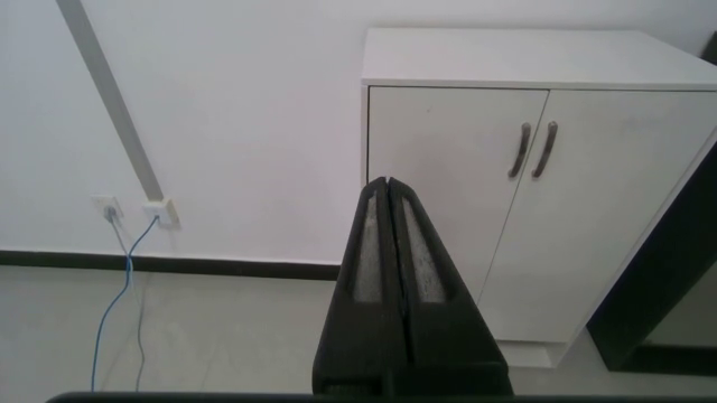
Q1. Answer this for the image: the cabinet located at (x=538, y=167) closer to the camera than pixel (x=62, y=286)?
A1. yep

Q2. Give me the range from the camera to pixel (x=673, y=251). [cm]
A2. 81.7 centimetres or so.

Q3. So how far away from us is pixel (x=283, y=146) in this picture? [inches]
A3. The camera is 38.4 inches from pixel (x=283, y=146).

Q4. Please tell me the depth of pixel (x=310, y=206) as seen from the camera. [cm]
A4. Depth: 111.2 centimetres.

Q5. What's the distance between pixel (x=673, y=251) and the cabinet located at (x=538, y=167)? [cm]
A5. Estimated: 48.0 centimetres.

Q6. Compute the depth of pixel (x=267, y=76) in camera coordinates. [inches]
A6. 33.8 inches.

